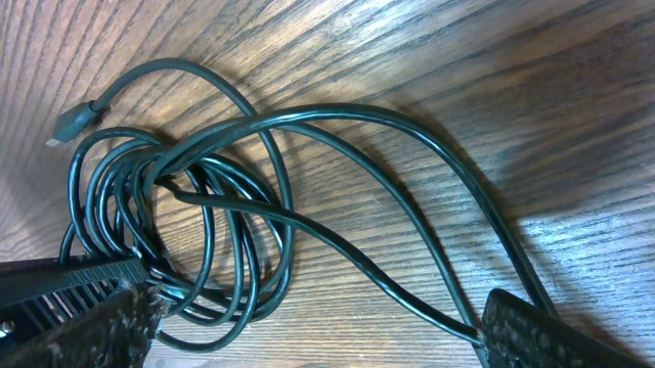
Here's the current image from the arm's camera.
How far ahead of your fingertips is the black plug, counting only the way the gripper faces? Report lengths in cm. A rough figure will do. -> 9
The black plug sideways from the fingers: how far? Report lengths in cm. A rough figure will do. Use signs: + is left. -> 13
